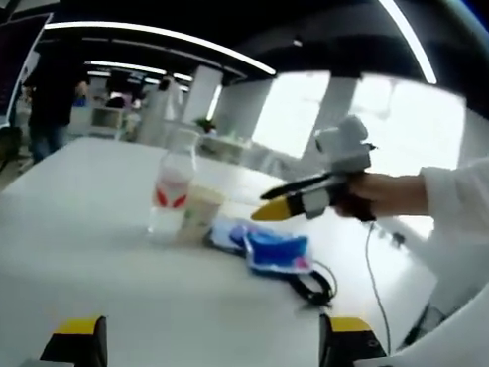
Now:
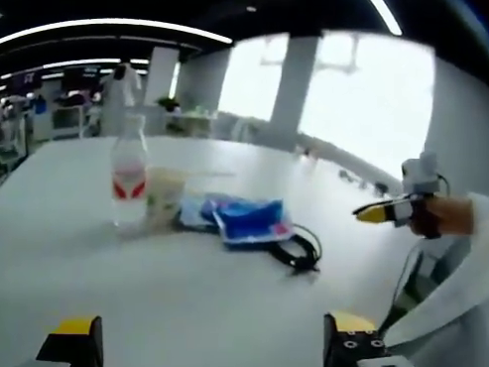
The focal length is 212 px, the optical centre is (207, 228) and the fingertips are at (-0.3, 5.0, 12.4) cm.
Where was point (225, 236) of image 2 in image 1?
[251, 261]
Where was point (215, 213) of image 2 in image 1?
[246, 238]
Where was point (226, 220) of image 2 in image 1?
[255, 246]
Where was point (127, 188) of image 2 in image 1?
[169, 198]
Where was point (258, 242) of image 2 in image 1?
[280, 272]
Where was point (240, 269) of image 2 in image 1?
[260, 294]
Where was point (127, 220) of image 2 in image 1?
[162, 228]
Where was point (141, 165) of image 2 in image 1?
[187, 179]
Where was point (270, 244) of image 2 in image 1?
[290, 275]
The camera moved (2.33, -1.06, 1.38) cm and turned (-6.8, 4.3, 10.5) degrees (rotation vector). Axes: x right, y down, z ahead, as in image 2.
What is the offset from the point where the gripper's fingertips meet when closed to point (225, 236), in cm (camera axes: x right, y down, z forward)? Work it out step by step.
In image 1: (251, 261)
Lens distortion: too large to triangulate
Depth ≈ 33.0 cm
Right of the camera = (x - centre x) · depth / focal length = (225 - 207) · 33.0 / 212 = 2.8 cm
Down from the camera = (y - centre y) · depth / focal length = (236 - 228) · 33.0 / 212 = 1.2 cm
From the fingertips = (right, down, depth) - fingertips = (2.8, 1.2, 33.0) - (-0.3, 5.0, 12.4) = (3.1, -3.8, 20.6) cm
Between the fingers? no
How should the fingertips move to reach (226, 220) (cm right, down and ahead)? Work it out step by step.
In image 1: (255, 246)
Lens distortion: too large to triangulate
Depth ≈ 34.5 cm
Right of the camera = (x - centre x) · depth / focal length = (226 - 207) · 34.5 / 212 = 3.1 cm
Down from the camera = (y - centre y) · depth / focal length = (220 - 228) · 34.5 / 212 = -1.3 cm
From the fingertips = (right, down, depth) - fingertips = (3.1, -1.3, 34.5) - (-0.3, 5.0, 12.4) = (3.4, -6.3, 22.1) cm
Between the fingers? no
